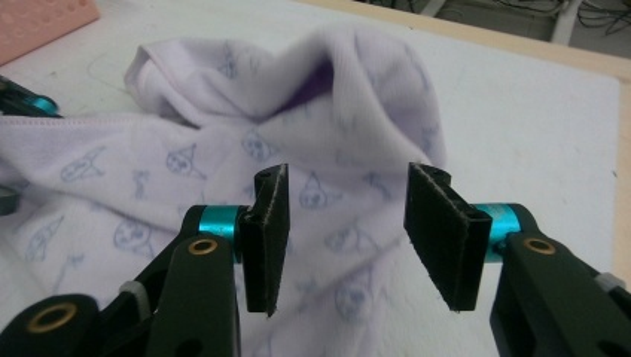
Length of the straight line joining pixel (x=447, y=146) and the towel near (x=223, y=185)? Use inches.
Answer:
Approx. 6.6 inches.
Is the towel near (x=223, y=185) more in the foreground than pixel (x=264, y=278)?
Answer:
No.
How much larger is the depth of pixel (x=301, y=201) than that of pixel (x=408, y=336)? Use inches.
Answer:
Approx. 1.2 inches.
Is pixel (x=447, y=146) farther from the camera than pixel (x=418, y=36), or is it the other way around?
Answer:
Pixel (x=418, y=36).
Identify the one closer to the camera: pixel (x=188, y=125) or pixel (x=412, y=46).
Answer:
Pixel (x=188, y=125).
